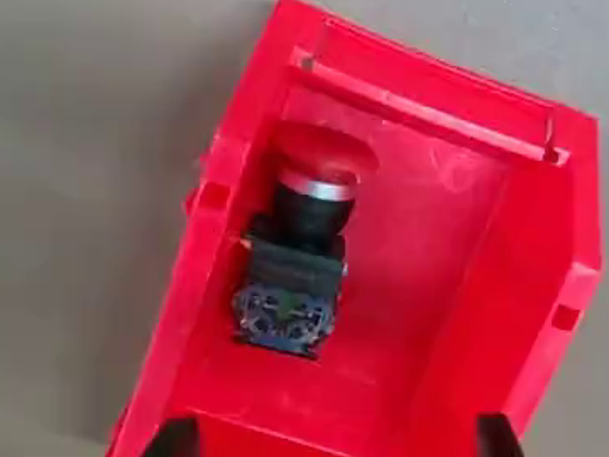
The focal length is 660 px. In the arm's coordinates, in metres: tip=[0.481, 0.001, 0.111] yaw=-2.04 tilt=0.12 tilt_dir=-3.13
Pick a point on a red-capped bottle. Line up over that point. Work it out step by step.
Red-capped bottle: pixel (300, 249)
Where the gripper would land: (341, 319)
Gap right in the picture ≈ -0.013 m
Gap up in the picture ≈ 0.025 m
Picture right, in the arm's axes = (cos(yaw), sin(yaw)) = (cos(-2.04), sin(-2.04)) = (-0.452, -0.892)
Picture up, in the arm's axes = (-sin(yaw), cos(yaw)) = (0.892, -0.452)
Move = gap right · picture right + gap up · picture up = -0.013 · (-0.452, -0.892) + 0.025 · (0.892, -0.452) = (0.028, 0.000) m
Goal = tip + move = (0.481, 0.001) + (0.028, 0.000) = (0.509, 0.001) m
Distance to move = √(0.028² + 0.000²) = 0.028 m
Lined up to begin with (within 0.02 m)? 0.028 ≥ 0.02, so no
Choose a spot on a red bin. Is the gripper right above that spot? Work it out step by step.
Red bin: pixel (393, 373)
Where the gripper would land: (341, 319)
Gap right in the picture ≈ 0.019 m
Gap up in the picture ≈ -0.034 m
Picture right, in the arm's axes = (cos(yaw), sin(yaw)) = (cos(-2.04), sin(-2.04)) = (-0.452, -0.892)
Picture up, in the arm's axes = (-sin(yaw), cos(yaw)) = (0.892, -0.452)
Move = gap right · picture right + gap up · picture up = 0.019 · (-0.452, -0.892) + (-0.034) · (0.892, -0.452) = (-0.039, -0.002) m
Goal = tip + move = (0.481, 0.001) + (-0.039, -0.002) = (0.442, -0.001) m
Distance to move = √((-0.039)² + (-0.002)²) = 0.039 m
Lined up (within 0.02 m)? 0.039 ≥ 0.02, so no
